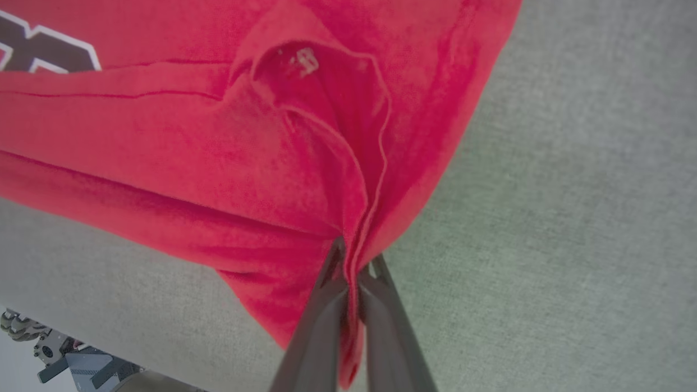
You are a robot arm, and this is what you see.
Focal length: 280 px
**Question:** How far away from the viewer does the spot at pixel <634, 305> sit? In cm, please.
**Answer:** Approx. 11.7 cm.

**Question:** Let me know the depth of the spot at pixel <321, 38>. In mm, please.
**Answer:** Approx. 98 mm.

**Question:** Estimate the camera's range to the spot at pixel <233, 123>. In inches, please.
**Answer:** Approx. 4.5 in.

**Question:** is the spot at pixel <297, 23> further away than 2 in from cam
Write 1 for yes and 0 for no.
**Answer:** 1

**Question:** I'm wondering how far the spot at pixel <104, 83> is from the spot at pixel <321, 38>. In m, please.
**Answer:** Approx. 0.102 m.

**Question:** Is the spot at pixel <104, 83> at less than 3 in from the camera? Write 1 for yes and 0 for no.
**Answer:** 0

